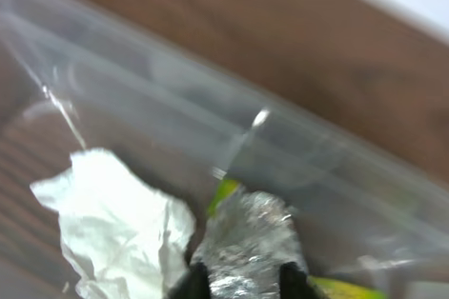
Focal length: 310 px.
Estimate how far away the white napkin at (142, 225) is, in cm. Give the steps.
True size ≈ 7.9 cm
Edges: (65, 256), (188, 208)
Size in the image = √((188 − 65)² + (256 − 208)²) = 132 px
Distance = focal length × true size ÷ size in the image = 310 × 7.9 ÷ 132 = 18.6 cm
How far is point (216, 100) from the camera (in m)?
0.24
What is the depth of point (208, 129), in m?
0.23
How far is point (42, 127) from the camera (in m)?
0.21
